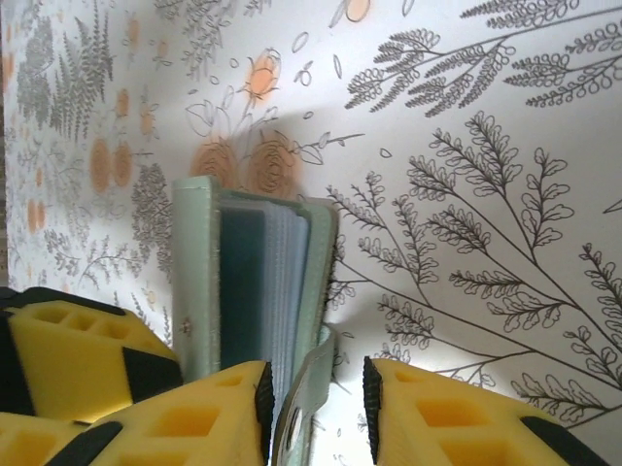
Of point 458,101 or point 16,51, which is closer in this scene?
point 458,101

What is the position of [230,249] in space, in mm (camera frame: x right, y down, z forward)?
(-30, 6, 139)

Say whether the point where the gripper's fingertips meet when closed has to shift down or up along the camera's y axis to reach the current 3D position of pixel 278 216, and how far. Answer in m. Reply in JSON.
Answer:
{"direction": "up", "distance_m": 0.041}

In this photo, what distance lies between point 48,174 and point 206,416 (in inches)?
15.60

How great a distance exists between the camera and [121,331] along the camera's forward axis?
0.493 ft

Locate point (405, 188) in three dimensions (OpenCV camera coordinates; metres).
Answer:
(0.027, -0.013, 0.111)

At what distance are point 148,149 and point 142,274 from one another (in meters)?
0.07

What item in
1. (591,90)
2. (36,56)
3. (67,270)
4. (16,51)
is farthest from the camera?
(16,51)

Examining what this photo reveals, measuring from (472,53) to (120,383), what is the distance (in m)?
0.16

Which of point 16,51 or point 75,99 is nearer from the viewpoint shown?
point 75,99

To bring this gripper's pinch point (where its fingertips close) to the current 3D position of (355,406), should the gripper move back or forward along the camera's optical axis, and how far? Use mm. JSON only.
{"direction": "forward", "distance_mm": 33}

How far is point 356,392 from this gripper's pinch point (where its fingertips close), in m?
0.04

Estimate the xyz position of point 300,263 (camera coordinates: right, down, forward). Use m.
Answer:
(-0.004, 0.011, 0.131)

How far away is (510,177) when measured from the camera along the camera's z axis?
0.09m

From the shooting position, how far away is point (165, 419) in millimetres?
67

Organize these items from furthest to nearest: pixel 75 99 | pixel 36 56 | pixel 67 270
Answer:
pixel 36 56, pixel 67 270, pixel 75 99

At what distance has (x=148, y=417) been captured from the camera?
64mm

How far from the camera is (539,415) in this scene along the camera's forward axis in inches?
2.50

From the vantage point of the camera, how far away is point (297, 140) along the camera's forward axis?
0.14 m

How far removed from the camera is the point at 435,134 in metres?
0.10

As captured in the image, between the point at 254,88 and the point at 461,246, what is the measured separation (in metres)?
0.10

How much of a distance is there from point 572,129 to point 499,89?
20 mm

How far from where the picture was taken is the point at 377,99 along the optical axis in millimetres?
116

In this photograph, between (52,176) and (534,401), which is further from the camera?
(52,176)

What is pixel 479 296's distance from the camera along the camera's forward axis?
0.322 feet

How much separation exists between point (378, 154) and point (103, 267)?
0.24 metres

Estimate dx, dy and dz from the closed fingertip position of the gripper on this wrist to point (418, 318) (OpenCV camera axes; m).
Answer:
(0.029, -0.011, 0.017)
